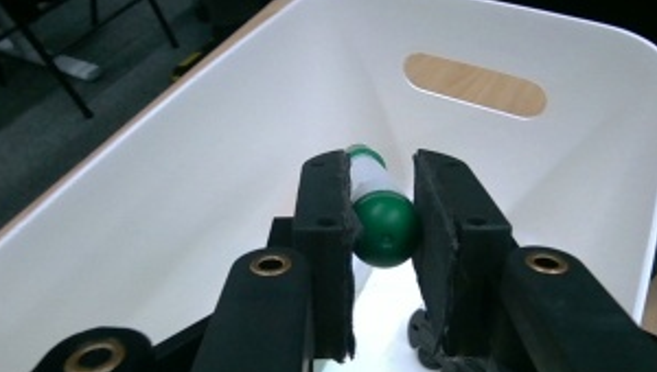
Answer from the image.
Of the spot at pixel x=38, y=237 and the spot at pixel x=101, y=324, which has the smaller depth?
spot at pixel x=38, y=237

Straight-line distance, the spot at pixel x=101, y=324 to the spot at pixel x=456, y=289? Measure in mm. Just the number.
172

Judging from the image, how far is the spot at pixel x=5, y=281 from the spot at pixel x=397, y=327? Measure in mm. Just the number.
193

